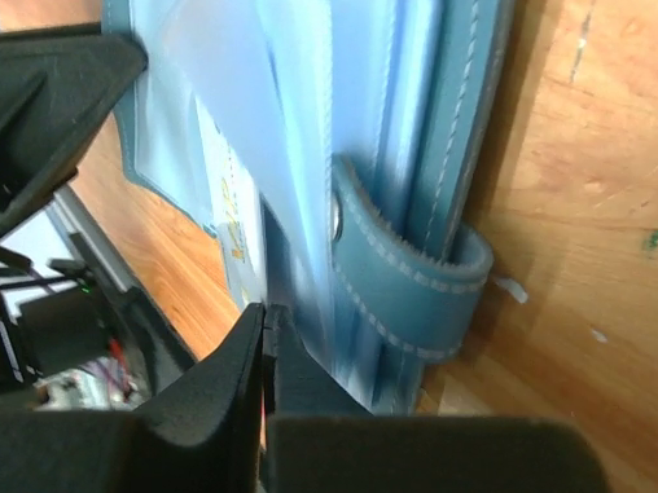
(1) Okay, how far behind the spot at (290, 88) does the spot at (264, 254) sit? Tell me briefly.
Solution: The front-to-back separation from the spot at (290, 88) back to the spot at (264, 254) is 1.2 inches.
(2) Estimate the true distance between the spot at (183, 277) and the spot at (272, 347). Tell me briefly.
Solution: The Euclidean distance from the spot at (183, 277) to the spot at (272, 347) measures 6.2 inches.
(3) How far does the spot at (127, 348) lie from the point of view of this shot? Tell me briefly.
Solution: Seen from the camera, the spot at (127, 348) lies at a depth of 15.0 inches.
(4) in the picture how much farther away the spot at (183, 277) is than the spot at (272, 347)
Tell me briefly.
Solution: The difference in camera distance, the spot at (183, 277) minus the spot at (272, 347), is 5.8 inches.
